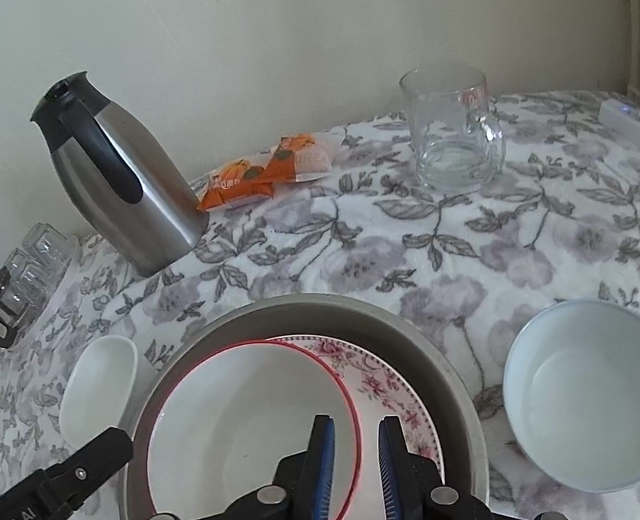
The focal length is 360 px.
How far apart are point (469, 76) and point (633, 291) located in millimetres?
235

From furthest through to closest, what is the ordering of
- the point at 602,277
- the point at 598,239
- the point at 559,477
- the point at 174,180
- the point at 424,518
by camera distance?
the point at 174,180 > the point at 598,239 > the point at 602,277 > the point at 559,477 > the point at 424,518

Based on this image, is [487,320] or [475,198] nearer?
[487,320]

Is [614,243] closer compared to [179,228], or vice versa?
[614,243]

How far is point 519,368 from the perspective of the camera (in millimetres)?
170

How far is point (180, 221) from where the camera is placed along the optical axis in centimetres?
41.5

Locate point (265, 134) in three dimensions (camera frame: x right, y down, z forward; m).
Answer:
(-0.089, -0.205, 0.555)

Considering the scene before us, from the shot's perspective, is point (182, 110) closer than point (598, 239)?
No

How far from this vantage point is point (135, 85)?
470mm

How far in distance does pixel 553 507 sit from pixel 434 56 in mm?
557

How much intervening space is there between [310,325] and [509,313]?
0.476 feet

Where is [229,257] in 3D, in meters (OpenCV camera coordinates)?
(-0.097, -0.005, 0.381)

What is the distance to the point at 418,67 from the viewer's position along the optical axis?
0.48m

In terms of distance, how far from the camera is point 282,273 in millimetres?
345

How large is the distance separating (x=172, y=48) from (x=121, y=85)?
0.332 feet

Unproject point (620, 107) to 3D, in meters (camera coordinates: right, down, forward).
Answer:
(0.382, -0.233, 0.326)

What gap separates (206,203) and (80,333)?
0.850 ft

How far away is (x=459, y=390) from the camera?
0.16 m

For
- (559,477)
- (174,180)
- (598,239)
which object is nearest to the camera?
(559,477)

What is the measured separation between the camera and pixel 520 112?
1.348 feet

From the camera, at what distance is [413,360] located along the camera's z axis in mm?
188

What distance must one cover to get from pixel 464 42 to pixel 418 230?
13.85 inches

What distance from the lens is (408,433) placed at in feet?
0.56
